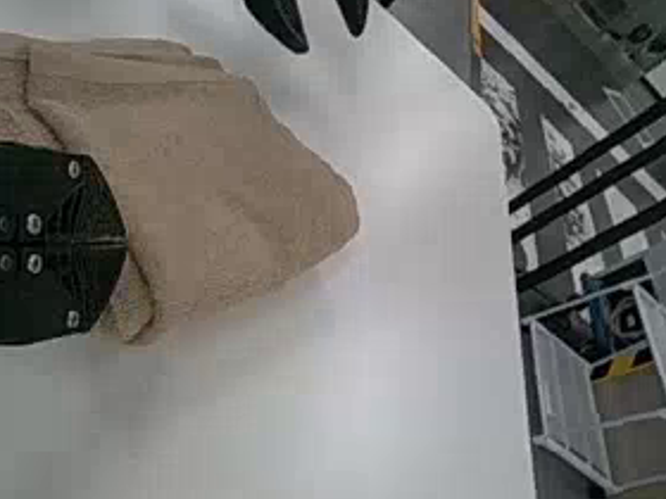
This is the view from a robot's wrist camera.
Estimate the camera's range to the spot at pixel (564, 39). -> Around 738.0 centimeters.
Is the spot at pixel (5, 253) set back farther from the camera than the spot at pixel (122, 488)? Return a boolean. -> False
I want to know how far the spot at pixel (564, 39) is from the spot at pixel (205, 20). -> Around 817.2 centimeters.
